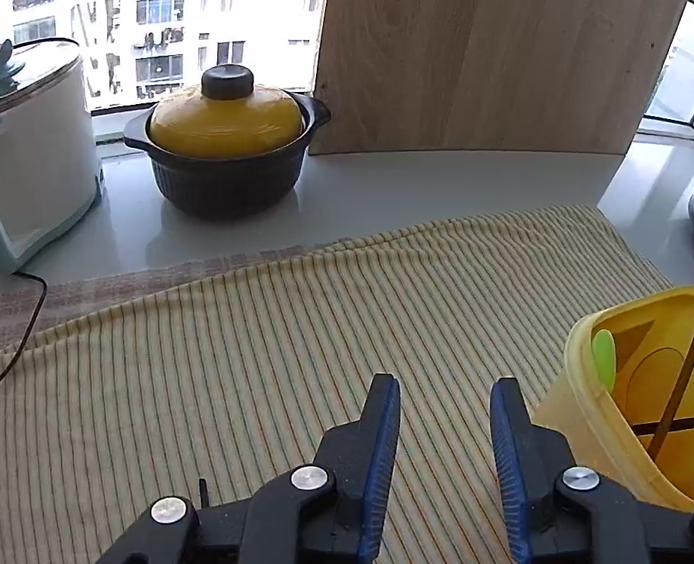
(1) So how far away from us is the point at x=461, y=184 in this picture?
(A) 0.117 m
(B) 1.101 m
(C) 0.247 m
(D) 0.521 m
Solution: D
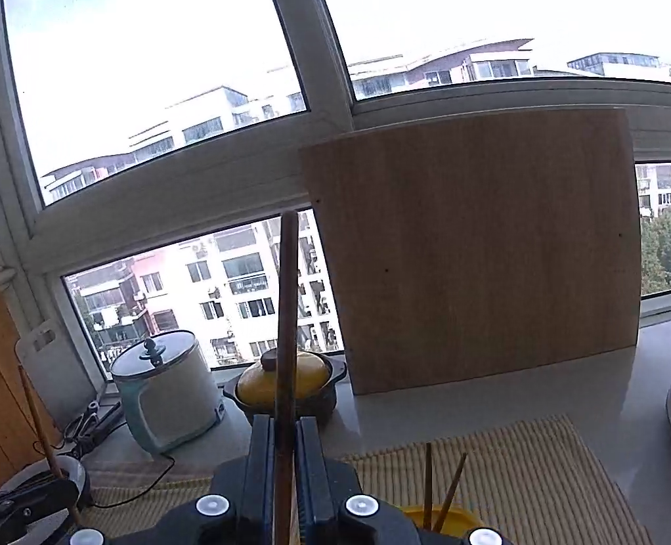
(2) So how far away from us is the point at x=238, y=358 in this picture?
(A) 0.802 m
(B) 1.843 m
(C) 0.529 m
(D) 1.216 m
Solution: A
